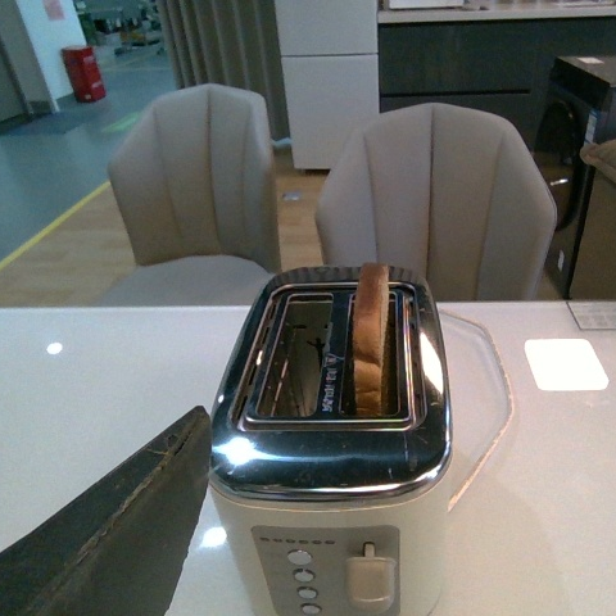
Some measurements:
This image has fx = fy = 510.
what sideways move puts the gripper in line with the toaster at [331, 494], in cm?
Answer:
Roughly 3.3 centimeters left.
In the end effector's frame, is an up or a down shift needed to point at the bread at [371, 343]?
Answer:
The gripper should go down.
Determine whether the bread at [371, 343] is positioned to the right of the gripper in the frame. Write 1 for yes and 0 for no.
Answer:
0
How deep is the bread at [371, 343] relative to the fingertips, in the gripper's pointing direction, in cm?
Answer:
20.4 centimeters along the approach axis.
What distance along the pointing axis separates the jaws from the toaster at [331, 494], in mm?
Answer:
That'd be 111 millimeters.
